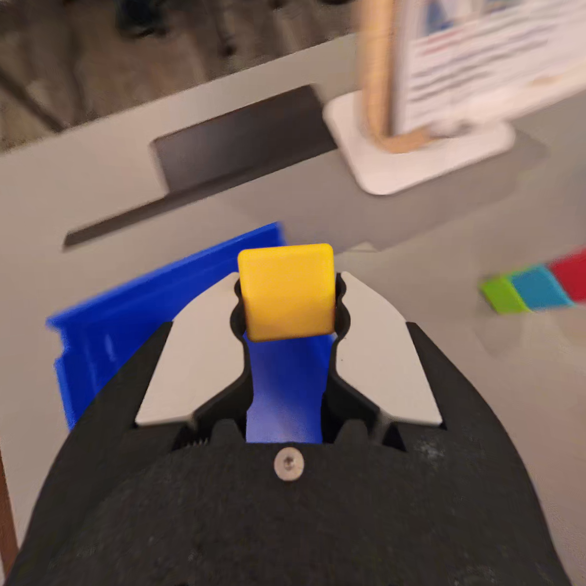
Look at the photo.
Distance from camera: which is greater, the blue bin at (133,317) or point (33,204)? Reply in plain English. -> Point (33,204) is farther.
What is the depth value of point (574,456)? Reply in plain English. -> It's roughly 27.0 cm from the lens.
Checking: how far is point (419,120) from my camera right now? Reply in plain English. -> Point (419,120) sits about 19.2 cm away.
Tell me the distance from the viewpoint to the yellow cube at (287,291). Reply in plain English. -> Maybe 10.6 cm.
